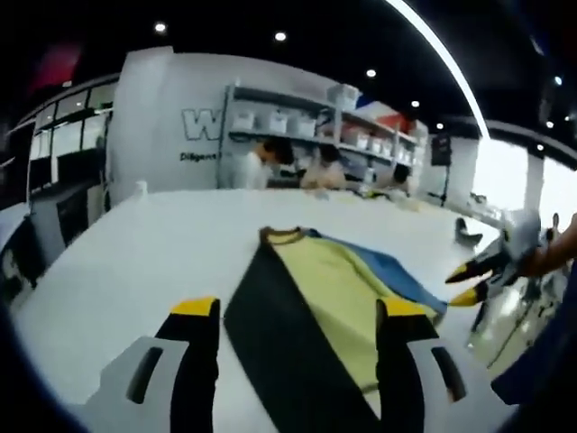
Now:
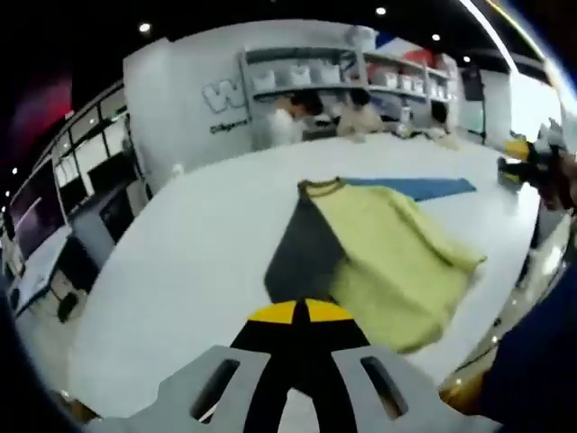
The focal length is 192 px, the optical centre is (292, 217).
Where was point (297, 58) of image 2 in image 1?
[279, 104]
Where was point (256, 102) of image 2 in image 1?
[230, 139]
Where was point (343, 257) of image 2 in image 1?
[303, 305]
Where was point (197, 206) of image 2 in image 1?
[156, 229]
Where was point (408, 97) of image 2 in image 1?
[375, 159]
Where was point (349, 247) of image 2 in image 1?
[308, 296]
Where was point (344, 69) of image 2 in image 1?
[320, 124]
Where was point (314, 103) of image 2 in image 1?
[285, 152]
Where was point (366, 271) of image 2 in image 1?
[326, 319]
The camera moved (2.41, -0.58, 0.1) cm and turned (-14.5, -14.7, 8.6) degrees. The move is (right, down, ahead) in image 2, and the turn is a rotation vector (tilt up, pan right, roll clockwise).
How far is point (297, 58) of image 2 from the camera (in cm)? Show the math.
In image 1: (279, 104)
Lens distortion: too large to triangulate
Estimated depth ≈ 207.7 cm
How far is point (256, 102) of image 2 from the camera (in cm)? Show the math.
In image 1: (230, 139)
Lens distortion: too large to triangulate
Estimated depth ≈ 231.0 cm
